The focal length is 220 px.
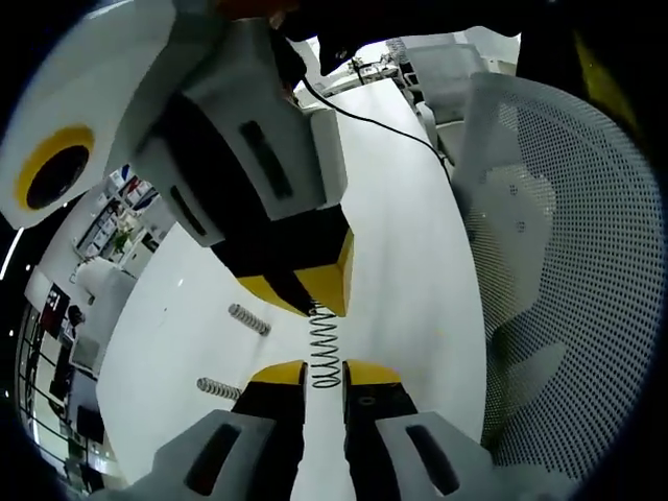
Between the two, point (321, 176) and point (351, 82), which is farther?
point (351, 82)

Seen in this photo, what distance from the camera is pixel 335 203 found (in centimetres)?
6.8

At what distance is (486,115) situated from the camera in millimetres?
154

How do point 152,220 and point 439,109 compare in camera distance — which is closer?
point 439,109

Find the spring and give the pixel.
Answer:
(326, 346)

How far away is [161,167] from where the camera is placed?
2.62 inches

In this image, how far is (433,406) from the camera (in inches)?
5.09

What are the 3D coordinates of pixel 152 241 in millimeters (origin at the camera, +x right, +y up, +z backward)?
(-2333, 238, -2248)

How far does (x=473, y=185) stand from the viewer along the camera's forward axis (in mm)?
216

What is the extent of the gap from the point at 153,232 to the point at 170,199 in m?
2.871

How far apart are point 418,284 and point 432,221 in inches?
3.48

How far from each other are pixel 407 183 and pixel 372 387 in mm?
306

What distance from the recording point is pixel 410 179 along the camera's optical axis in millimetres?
313

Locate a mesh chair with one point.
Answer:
(564, 262)

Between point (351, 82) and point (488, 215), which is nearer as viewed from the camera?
point (488, 215)

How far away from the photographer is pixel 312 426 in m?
0.156

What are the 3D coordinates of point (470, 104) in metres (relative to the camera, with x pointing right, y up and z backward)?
(0.168, 0.183, -0.172)

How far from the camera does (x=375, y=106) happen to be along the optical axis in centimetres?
69.3

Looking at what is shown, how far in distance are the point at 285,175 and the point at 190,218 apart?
0.181 ft
